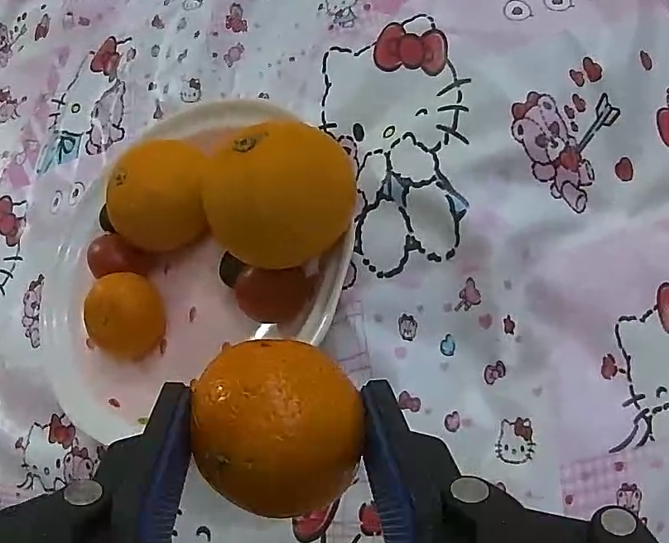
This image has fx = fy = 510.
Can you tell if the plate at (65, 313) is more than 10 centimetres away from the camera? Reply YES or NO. YES
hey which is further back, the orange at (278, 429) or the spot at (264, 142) That's the spot at (264, 142).
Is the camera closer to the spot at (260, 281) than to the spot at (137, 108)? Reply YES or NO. YES
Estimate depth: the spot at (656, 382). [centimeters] Estimated at 14.8 centimetres.
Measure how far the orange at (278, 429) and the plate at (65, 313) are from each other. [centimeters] About 23.2 centimetres apart.
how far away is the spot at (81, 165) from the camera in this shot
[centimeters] Estimated at 33.2 centimetres.
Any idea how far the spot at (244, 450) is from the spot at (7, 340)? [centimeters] The distance is about 28.7 centimetres.
